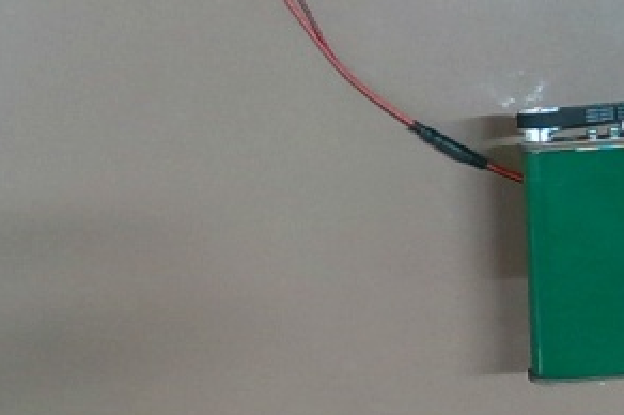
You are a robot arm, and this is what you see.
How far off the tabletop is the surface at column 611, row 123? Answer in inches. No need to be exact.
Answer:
2 in.
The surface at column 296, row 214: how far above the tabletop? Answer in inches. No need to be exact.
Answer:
0 in.
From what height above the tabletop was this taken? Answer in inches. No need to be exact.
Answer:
23 in.
